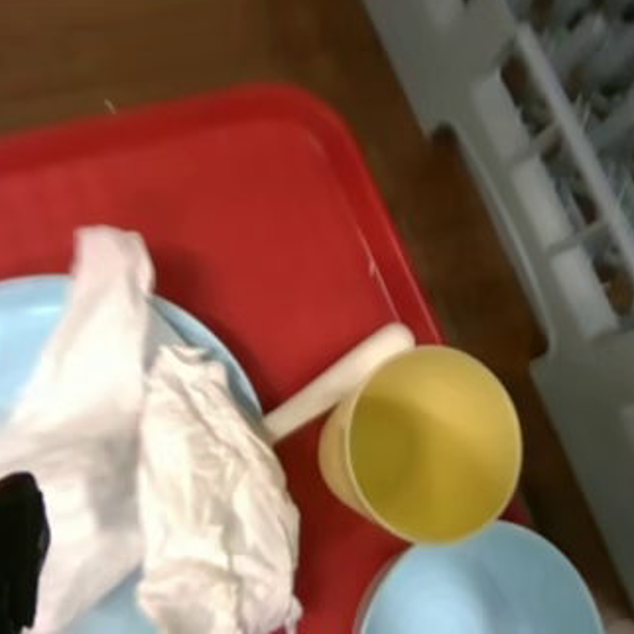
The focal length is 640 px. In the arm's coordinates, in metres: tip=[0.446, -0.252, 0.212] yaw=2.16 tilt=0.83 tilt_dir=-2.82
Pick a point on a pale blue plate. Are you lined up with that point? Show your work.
Pale blue plate: at (495, 583)
Where the gripper would land, going straight down: (231, 501)
Offset right in the picture: about 0.136 m
Offset up in the picture: about -0.038 m
Picture right, in the arm's axes = (cos(yaw), sin(yaw)) = (cos(2.16), sin(2.16)) = (-0.556, 0.831)
Picture up, in the arm's axes = (-sin(yaw), cos(yaw)) = (-0.831, -0.556)
Move = offset right * picture right + offset up * picture up = 0.136 * (-0.556, 0.831) + (-0.038) * (-0.831, -0.556) = (-0.044, 0.134) m
Goal = tip + move = (0.446, -0.252) + (-0.044, 0.134) = (0.402, -0.118) m
Distance to move = sqrt((-0.044)^2 + 0.134^2) = 0.141 m
Lined up (within 0.02 m)? 0.141 >= 0.02, so no
